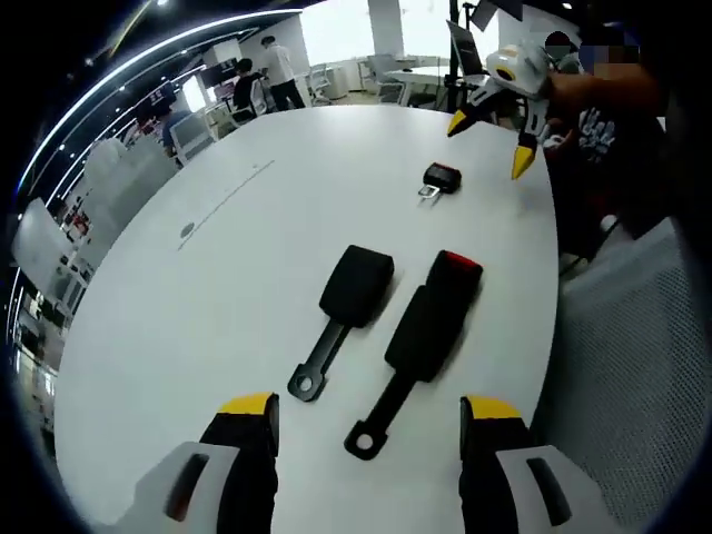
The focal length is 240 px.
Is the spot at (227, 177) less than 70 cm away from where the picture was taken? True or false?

True

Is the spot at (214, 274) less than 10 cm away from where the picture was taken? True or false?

False

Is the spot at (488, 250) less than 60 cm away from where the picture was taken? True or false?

True

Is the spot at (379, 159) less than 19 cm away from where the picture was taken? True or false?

False

